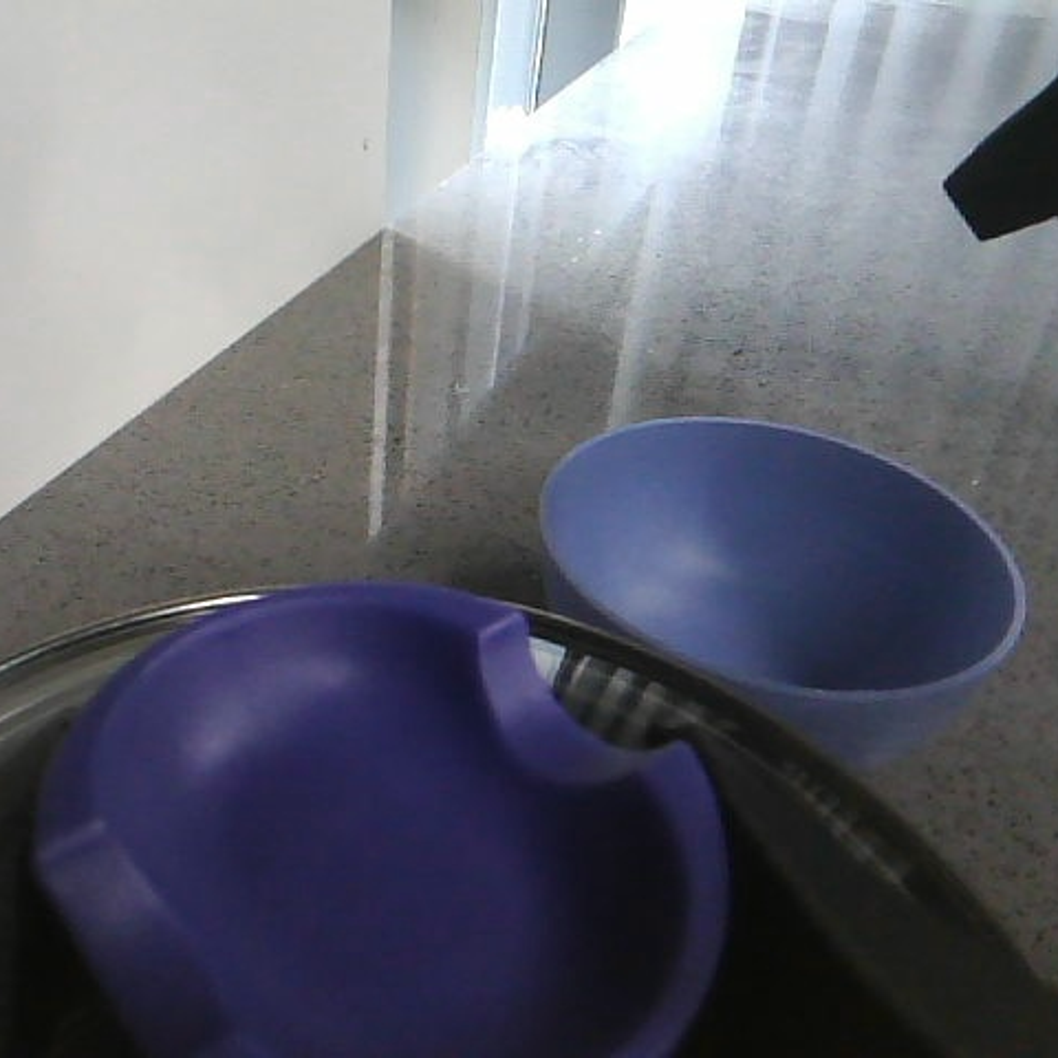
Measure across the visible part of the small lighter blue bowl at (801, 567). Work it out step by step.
Real size ~ 14.6 cm
Edges: (571, 454), (989, 673)
Size in the image = sqrt((989 - 571)**2 + (673 - 454)**2) = 472 px
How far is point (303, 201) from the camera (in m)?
0.646
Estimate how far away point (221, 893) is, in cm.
9.8
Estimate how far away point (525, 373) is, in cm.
57.1
